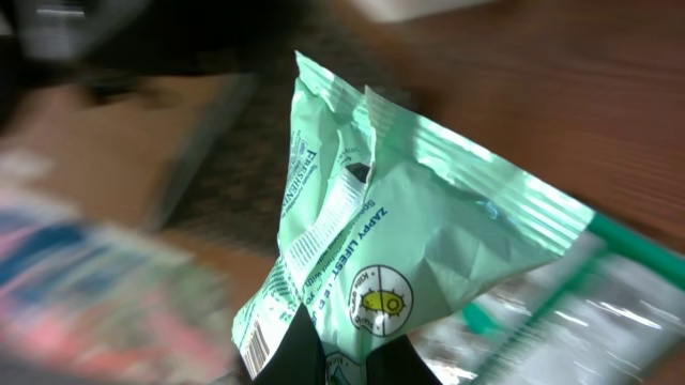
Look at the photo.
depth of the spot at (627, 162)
0.300 metres
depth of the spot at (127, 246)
0.870 metres
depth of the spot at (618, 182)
0.299 metres
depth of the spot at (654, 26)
0.337 metres
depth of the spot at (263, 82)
0.437 metres
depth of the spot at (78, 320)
0.874 metres
